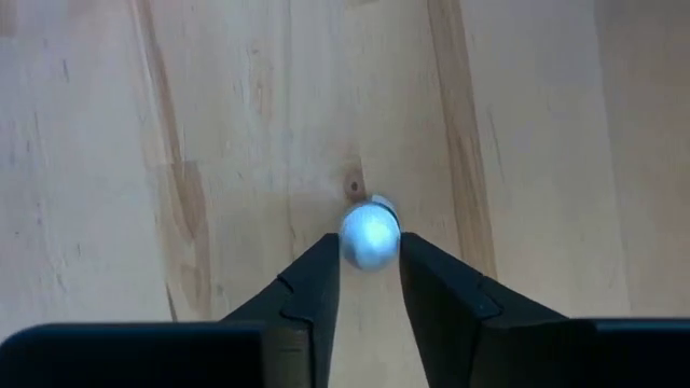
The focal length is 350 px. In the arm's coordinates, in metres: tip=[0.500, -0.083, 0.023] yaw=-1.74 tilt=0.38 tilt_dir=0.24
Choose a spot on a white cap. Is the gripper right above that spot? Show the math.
White cap: at (369, 234)
Spot straight below the gripper: (377, 252)
Offset right in the picture: about -0.003 m
Offset up in the picture: about 0.006 m
Picture right, in the arm's axes = (cos(yaw), sin(yaw)) = (cos(-1.74), sin(-1.74)) = (-0.168, -0.986)
Picture up, in the arm's axes = (-sin(yaw), cos(yaw)) = (0.986, -0.168)
Move = offset right * picture right + offset up * picture up = -0.003 * (-0.168, -0.986) + 0.006 * (0.986, -0.168) = (0.006, 0.002) m
Target = tip + move = (0.500, -0.083) + (0.006, 0.002) = (0.506, -0.081) m
Length of the move = sqrt(0.006^2 + 0.002^2) = 0.006 m
Lined up (within 0.02 m)? 0.006 < 0.02, so yes
